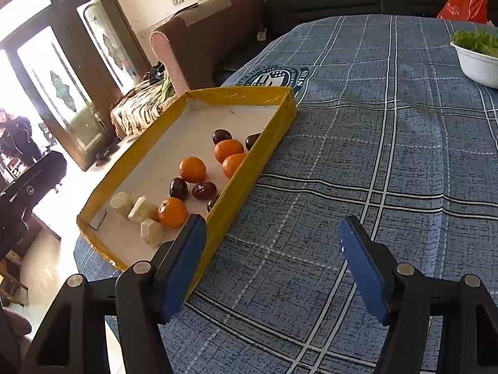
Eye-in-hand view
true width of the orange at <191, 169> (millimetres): 35
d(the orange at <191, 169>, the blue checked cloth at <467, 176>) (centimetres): 31.7
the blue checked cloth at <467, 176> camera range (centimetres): 19.5
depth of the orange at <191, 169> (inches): 11.7
